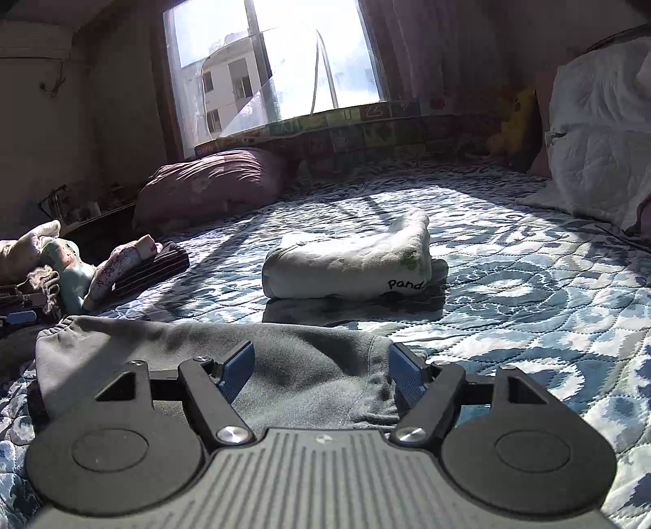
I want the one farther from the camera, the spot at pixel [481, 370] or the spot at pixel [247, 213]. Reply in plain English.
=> Ranking the spot at pixel [481, 370] and the spot at pixel [247, 213] by depth, the farther comes out as the spot at pixel [247, 213].
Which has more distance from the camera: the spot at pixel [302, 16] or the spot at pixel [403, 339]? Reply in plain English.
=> Of the pair the spot at pixel [403, 339] and the spot at pixel [302, 16], the one farther out is the spot at pixel [302, 16].
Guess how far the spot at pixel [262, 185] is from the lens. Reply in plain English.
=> Judging by eye, the spot at pixel [262, 185] is 126.1 centimetres from the camera.
